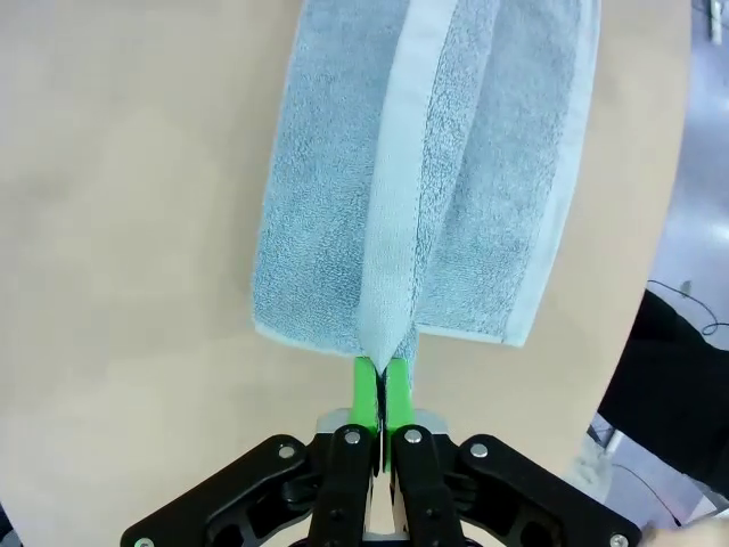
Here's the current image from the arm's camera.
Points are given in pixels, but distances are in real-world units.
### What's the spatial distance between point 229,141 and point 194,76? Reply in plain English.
Straight-line distance, point 229,141 to point 194,76: 4.6 centimetres.

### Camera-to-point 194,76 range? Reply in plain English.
The image puts point 194,76 at a depth of 20.5 centimetres.

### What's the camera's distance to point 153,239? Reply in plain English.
Relative to the camera, point 153,239 sits at a depth of 23.1 centimetres.

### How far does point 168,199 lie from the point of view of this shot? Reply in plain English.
The range from the camera to point 168,199 is 22.5 centimetres.

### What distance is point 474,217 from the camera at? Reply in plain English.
Measured from the camera, point 474,217 is 25.2 centimetres away.

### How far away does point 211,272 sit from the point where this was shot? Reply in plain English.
Point 211,272 appears at a camera distance of 24.2 centimetres.

